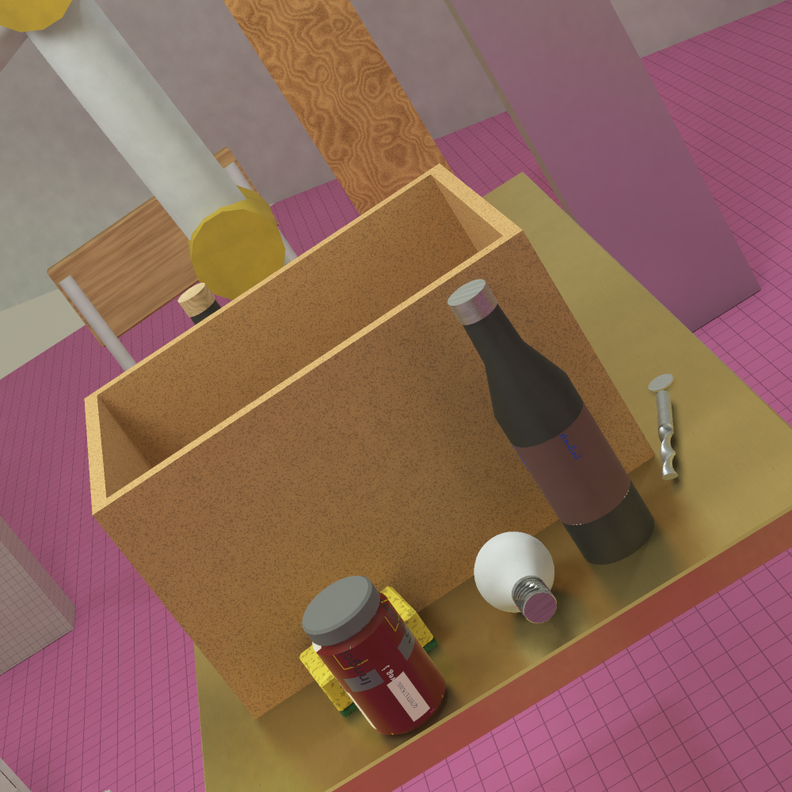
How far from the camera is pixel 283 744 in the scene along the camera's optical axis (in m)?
1.166

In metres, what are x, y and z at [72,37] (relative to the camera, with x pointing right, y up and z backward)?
(-0.326, 0.361, -1.548)

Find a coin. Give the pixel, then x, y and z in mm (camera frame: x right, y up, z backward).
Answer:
(660, 382), at (224, 11, -1298)

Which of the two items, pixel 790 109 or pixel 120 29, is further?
pixel 120 29

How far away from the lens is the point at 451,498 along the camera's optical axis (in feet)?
3.898

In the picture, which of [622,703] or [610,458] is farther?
[622,703]

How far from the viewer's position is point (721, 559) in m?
1.070

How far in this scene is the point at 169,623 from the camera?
11.225ft

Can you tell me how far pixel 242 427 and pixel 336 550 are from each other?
0.127 metres

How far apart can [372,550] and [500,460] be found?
121 millimetres

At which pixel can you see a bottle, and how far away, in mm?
(554, 434), 1076 mm

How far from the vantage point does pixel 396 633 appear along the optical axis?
1.068 m

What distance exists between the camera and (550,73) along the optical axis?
2.954 m

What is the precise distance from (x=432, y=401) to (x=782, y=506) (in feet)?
0.878

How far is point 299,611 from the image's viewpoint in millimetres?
1193

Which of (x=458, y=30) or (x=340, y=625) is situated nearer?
(x=340, y=625)

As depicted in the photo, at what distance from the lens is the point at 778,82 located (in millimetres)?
4066

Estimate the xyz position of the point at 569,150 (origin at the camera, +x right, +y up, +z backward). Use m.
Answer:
(0.342, 0.482, -3.016)

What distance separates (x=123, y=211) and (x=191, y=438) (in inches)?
191.82
